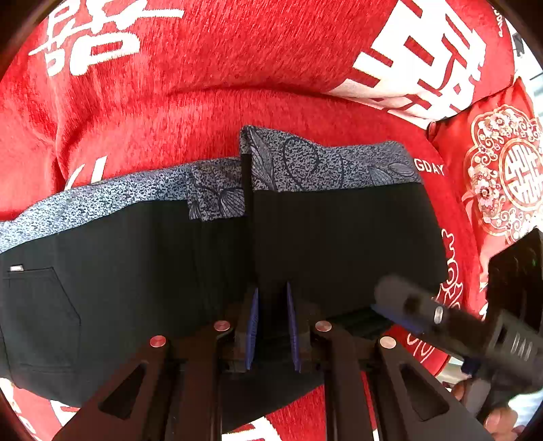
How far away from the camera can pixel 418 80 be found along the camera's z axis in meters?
0.183

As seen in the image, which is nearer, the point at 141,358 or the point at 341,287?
the point at 141,358

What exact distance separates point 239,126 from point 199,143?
46mm

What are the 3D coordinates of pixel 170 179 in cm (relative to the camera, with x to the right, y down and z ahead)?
(-7.5, -3.7, 13.6)

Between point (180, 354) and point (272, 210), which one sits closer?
point (180, 354)

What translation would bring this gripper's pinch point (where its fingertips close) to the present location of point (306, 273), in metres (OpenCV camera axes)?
(0.022, -0.007, 0.000)

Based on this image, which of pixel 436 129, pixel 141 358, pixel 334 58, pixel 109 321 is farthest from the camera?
pixel 436 129

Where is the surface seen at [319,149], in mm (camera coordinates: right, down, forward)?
(34, -61, 147)

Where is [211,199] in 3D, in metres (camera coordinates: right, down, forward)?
(-0.044, -0.021, 0.142)

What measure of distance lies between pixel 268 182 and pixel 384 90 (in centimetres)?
23.3

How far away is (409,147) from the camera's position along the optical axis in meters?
0.294

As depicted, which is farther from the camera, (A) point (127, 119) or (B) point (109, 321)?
(A) point (127, 119)

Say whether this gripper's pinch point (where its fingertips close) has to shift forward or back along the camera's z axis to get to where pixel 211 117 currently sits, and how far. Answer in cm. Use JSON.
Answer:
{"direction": "forward", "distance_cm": 5.9}

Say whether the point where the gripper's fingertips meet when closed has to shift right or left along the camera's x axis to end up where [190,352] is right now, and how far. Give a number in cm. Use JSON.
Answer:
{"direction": "left", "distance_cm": 3.0}

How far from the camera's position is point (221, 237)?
0.140 metres

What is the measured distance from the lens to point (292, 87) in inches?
7.73

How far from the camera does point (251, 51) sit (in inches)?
5.15

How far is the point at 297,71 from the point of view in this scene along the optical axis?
0.544ft

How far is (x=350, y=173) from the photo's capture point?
15.5 cm

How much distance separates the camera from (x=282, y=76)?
0.562 ft

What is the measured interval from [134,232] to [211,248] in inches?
2.37

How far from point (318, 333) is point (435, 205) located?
343 mm

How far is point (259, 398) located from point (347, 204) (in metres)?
0.153

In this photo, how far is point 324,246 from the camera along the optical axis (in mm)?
139

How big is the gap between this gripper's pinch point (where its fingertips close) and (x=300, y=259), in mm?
24

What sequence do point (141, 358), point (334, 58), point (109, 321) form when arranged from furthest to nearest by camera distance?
point (334, 58), point (109, 321), point (141, 358)

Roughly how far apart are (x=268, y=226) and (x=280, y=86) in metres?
0.173
